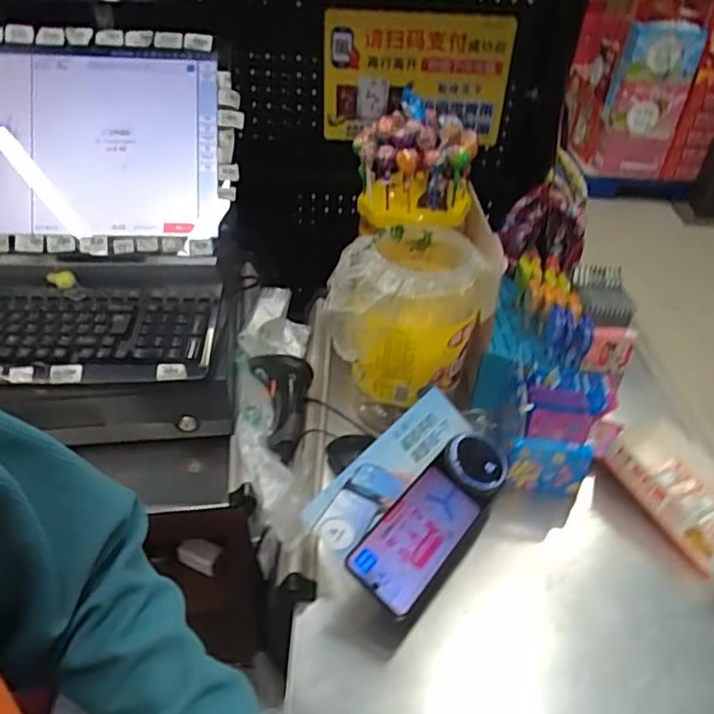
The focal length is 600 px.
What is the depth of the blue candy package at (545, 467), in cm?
69.2
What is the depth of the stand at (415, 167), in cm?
73.8
